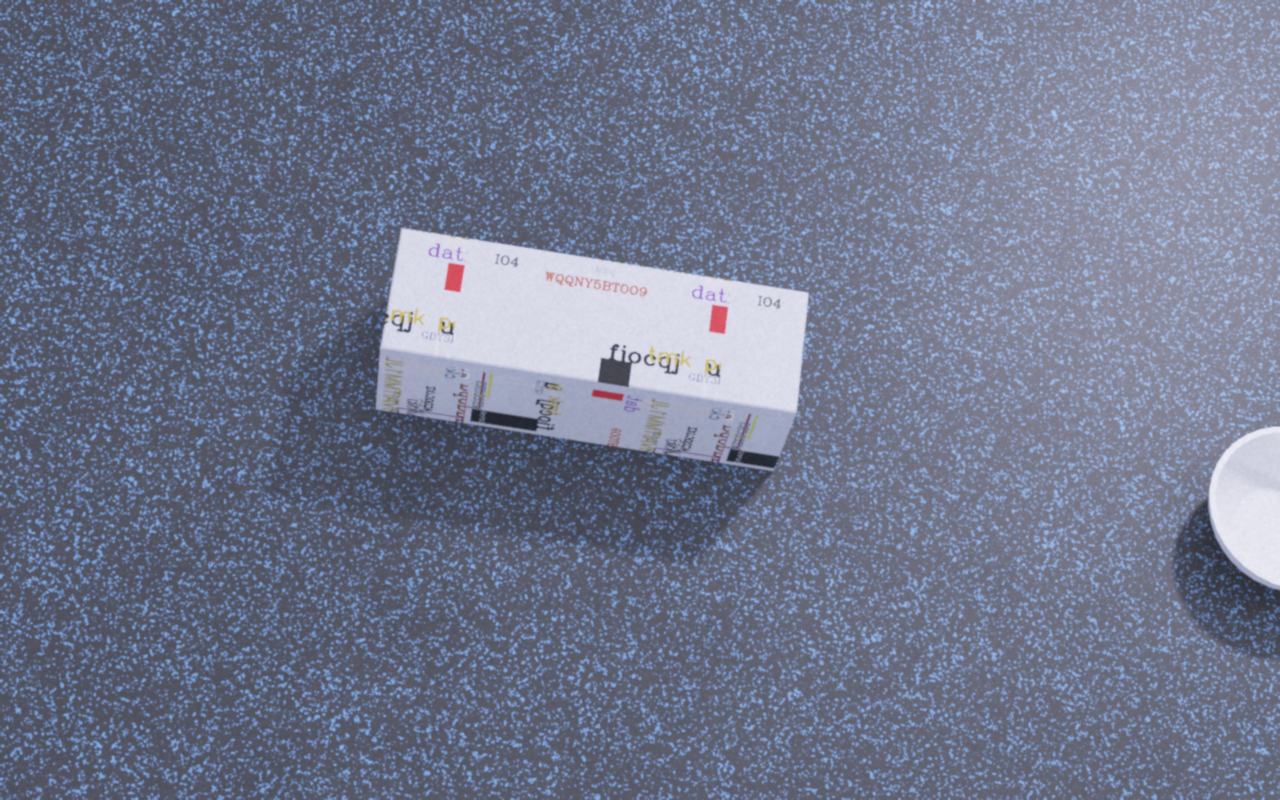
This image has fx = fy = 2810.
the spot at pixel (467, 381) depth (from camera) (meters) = 1.35
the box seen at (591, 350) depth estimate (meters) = 1.34
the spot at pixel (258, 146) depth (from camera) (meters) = 1.44
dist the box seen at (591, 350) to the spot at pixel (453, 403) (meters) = 0.08
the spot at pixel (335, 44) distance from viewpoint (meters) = 1.48
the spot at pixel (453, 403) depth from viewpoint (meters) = 1.37
